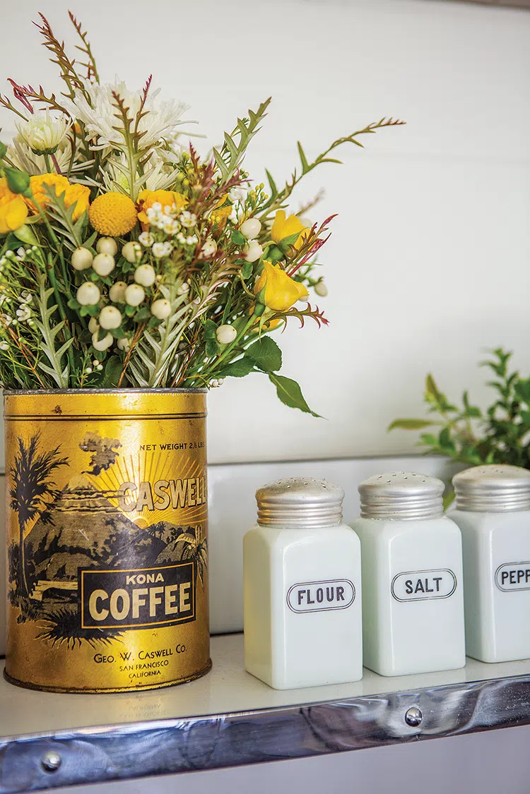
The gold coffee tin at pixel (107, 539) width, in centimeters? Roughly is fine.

12 cm

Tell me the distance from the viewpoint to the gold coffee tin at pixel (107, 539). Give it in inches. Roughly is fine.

29 in

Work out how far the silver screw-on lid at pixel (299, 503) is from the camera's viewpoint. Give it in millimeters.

743 mm

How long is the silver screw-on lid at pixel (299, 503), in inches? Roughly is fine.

2 in

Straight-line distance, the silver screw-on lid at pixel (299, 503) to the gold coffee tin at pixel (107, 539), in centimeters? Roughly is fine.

12 cm

